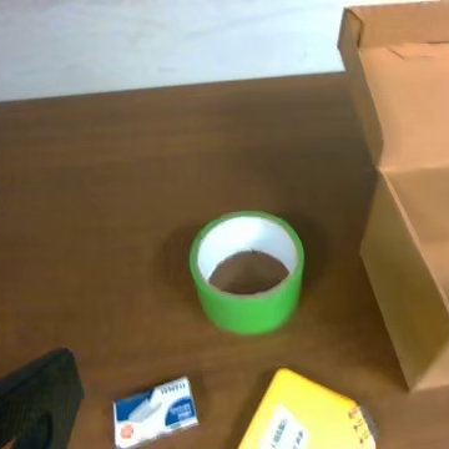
Compared with the green tape roll, does the yellow spiral notebook have more room between it and the photo's top edge?
Answer: yes
If the camera panned left, would the yellow spiral notebook's distance from the centre of the view grow?
Answer: yes
Reading the picture upward from its lower edge, which comes last, the green tape roll or the yellow spiral notebook?
Answer: the green tape roll
